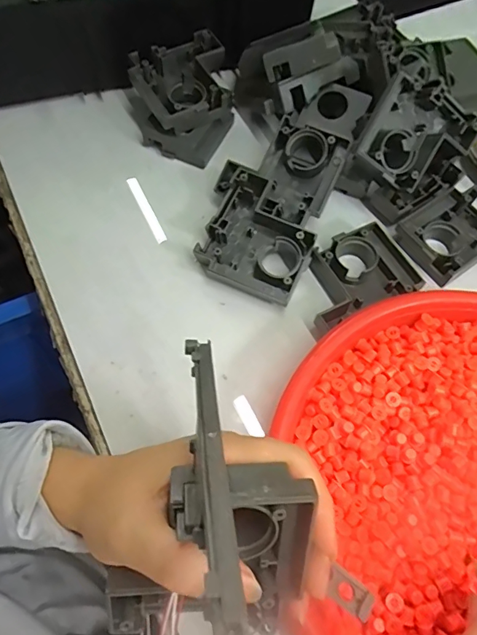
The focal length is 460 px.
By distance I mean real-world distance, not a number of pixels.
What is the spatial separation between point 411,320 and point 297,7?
30.4 centimetres

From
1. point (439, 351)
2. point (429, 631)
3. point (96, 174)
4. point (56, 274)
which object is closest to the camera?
point (429, 631)

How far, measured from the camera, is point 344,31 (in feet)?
1.360

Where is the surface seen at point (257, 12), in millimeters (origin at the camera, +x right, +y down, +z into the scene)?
(17, -266, 403)

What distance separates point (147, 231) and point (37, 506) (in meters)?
0.208

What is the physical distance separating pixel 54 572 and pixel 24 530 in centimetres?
16.7

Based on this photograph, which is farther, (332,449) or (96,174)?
(96,174)

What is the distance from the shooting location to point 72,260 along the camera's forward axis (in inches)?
13.71

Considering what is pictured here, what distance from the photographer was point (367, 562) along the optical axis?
9.83 inches

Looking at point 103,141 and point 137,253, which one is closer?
point 137,253

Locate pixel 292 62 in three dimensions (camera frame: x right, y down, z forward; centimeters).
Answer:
(4.1, -19.4, 35.2)

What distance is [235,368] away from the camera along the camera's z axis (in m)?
0.316

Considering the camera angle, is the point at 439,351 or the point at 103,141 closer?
the point at 439,351

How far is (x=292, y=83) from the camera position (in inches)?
14.08

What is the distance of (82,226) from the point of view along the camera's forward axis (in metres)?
0.362

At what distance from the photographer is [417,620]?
0.238 meters

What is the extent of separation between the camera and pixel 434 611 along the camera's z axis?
240 mm

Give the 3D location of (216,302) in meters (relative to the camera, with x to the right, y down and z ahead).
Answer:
(-0.016, -0.011, 0.334)

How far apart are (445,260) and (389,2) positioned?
13.80 inches

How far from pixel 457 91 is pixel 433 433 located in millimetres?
285

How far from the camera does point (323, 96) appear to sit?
372 millimetres

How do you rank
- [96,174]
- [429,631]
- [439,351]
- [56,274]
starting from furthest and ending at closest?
[96,174], [56,274], [439,351], [429,631]

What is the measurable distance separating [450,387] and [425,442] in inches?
1.48
